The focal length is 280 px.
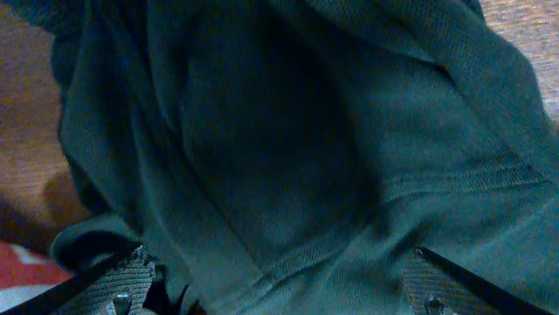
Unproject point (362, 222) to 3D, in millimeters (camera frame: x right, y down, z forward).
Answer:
(34, 26, 113)

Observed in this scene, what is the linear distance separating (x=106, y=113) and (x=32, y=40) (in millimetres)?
40

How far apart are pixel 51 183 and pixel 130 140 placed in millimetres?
56

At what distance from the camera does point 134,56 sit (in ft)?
0.319

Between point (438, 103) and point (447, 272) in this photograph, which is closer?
point (447, 272)

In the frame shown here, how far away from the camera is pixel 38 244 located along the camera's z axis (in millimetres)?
139

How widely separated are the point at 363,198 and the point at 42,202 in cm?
14.4

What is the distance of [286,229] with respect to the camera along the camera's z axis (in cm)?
11.1

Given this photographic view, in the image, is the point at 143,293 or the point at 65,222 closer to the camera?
the point at 143,293

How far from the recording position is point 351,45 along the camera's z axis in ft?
0.312

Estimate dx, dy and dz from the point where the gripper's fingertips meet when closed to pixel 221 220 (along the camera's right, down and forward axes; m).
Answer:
(-0.021, -0.010, 0.015)

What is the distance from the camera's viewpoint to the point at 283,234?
4.39 inches

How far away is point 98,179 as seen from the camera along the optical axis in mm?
105

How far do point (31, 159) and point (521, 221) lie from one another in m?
0.205

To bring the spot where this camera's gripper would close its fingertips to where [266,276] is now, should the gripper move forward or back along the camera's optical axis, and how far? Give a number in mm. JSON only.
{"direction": "forward", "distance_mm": 21}

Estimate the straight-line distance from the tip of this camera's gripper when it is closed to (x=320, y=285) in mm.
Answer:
36

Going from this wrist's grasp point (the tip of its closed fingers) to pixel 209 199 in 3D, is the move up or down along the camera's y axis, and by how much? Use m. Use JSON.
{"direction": "up", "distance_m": 0.018}

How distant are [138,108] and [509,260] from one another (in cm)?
16.2

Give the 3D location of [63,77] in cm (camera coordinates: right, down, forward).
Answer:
(-7.7, -2.8, 10.1)

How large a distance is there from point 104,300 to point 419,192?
0.108m

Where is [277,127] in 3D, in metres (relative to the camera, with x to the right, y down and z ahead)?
(0.000, -0.011, 0.103)

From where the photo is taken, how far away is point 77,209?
13.0 centimetres

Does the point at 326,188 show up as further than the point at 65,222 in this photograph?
No

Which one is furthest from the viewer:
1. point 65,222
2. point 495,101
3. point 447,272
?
point 65,222

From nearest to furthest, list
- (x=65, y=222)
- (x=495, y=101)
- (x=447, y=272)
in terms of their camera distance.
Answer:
1. (x=447, y=272)
2. (x=495, y=101)
3. (x=65, y=222)

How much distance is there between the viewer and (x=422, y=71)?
0.095m

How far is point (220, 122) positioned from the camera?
0.325 feet
